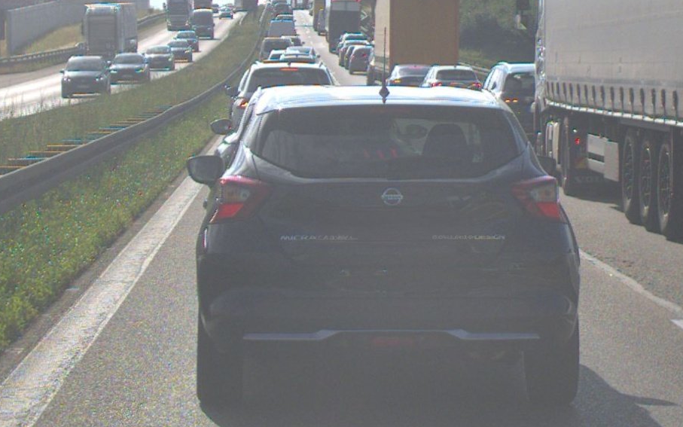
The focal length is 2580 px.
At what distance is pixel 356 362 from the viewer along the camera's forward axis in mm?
11820

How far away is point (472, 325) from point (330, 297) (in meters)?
0.63

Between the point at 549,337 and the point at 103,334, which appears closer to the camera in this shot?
the point at 549,337

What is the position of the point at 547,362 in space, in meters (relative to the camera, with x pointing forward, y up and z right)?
(11.63, -0.66, 0.93)

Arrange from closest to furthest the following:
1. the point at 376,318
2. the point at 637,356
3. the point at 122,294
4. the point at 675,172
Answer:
1. the point at 376,318
2. the point at 637,356
3. the point at 122,294
4. the point at 675,172

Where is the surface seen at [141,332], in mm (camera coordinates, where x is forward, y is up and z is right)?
(15177, -692, -1178)

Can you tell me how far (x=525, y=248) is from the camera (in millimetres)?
11235

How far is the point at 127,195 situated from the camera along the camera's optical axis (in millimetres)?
25555

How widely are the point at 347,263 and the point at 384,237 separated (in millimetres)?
194

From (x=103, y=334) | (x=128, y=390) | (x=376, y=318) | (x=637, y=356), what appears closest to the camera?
(x=376, y=318)

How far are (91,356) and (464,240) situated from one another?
129 inches

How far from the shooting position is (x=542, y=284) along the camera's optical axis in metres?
11.3

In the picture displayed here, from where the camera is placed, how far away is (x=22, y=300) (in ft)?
50.8

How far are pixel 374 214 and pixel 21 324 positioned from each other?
4.24 metres

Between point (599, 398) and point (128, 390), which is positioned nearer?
point (599, 398)

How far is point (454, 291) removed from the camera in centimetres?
1111

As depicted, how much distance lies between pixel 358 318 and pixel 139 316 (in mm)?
5228

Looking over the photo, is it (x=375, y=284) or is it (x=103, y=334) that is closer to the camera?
(x=375, y=284)

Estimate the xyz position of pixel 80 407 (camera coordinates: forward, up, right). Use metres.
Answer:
(11.68, -0.87, -1.18)

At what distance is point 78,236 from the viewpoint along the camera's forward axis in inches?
776

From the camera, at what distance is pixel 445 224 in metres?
11.2

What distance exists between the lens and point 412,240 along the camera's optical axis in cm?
1118

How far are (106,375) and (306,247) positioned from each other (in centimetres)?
226
